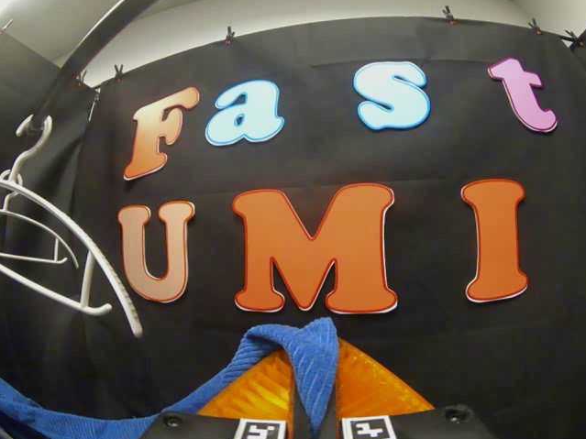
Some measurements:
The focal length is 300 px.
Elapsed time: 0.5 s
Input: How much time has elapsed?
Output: The elapsed time is 0.5 s.
Input: Tell me by how much the spot at (178, 316) is farther from the camera than the blue garment near (307, 356).
Output: 61.3 centimeters
Input: If you measured from the camera, would the spot at (196, 7) or the spot at (332, 307) be closer?
Output: the spot at (332, 307)
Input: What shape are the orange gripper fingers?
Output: They are wedge-shaped, tapering toward the tips.
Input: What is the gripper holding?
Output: blue ribbed fabric
Input: How much further from the camera does the spot at (475, 142) appear to be than the spot at (526, 298)?
Output: 10.3 centimeters
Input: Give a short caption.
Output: Gripper with cloth near hangers and wall letters
